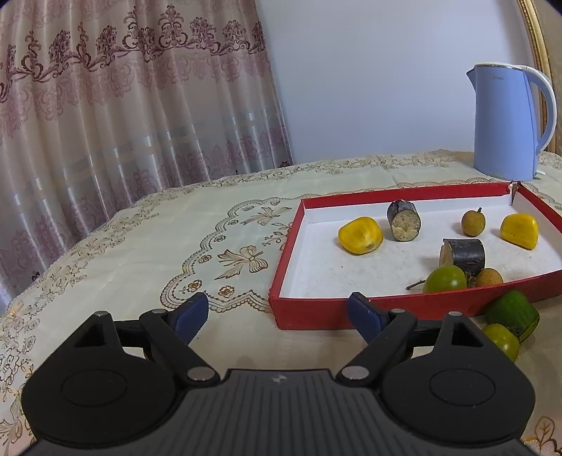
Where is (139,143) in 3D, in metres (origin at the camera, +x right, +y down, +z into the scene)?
(-0.499, -0.320, 0.806)

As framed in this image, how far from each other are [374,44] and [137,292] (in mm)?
1243

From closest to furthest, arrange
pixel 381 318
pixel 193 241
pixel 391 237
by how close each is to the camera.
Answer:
pixel 381 318, pixel 391 237, pixel 193 241

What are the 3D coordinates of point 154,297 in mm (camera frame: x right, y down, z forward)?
(-139, 72, 264)

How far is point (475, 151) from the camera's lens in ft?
1.401

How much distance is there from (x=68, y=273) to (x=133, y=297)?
0.229 m

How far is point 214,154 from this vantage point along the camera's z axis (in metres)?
1.024

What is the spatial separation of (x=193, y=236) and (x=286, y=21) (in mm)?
1254

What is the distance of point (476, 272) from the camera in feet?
0.549

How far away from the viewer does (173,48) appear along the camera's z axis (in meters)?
0.778

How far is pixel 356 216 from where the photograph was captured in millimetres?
328

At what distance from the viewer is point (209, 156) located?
1.013 m

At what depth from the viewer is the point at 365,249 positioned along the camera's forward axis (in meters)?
0.249

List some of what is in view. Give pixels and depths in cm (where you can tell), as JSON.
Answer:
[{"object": "patterned curtain", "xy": [123, 105], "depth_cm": 73.2}, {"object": "embroidered cream tablecloth", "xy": [176, 246], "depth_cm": 37.5}, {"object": "small green round fruit", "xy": [502, 339]}]

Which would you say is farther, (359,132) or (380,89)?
(359,132)

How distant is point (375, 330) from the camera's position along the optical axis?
0.100m

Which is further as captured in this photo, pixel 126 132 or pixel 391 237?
pixel 126 132

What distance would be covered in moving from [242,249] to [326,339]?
0.176 meters
